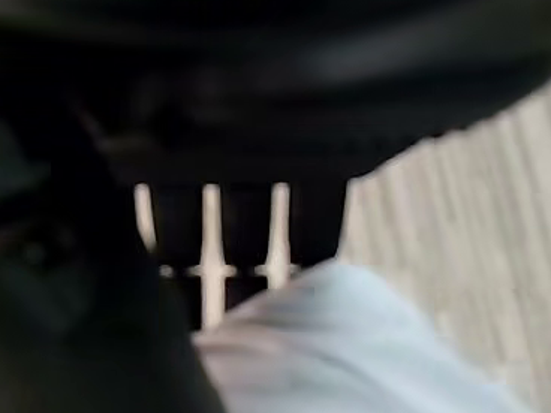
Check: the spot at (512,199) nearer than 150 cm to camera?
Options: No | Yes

Yes

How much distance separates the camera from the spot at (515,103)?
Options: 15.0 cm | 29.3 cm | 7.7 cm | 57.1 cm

7.7 cm

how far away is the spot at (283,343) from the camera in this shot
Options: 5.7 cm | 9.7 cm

9.7 cm

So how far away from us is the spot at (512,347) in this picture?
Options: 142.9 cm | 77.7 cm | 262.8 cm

77.7 cm

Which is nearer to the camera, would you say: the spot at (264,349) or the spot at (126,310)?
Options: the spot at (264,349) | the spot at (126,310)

the spot at (126,310)

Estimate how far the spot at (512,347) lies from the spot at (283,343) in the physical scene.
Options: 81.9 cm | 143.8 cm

81.9 cm

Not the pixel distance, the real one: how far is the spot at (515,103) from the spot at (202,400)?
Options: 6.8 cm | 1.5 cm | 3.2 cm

6.8 cm

